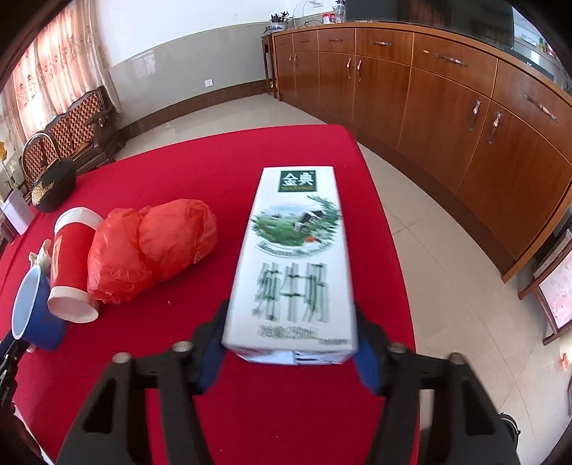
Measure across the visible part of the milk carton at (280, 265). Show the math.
Real size ≈ 5.3 cm
Edge pixels: (237, 265), (349, 265)
Size in the image = 349 - 237 = 112 px
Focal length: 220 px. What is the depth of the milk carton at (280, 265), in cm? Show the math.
Depth = focal length × real size / size in the image = 220 × 5.3 / 112 = 10.4 cm
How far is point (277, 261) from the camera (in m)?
0.103
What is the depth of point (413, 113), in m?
0.711
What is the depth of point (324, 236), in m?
0.110
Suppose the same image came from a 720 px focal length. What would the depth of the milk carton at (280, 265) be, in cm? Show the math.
Depth = focal length × real size / size in the image = 720 × 5.3 / 112 = 34.1 cm
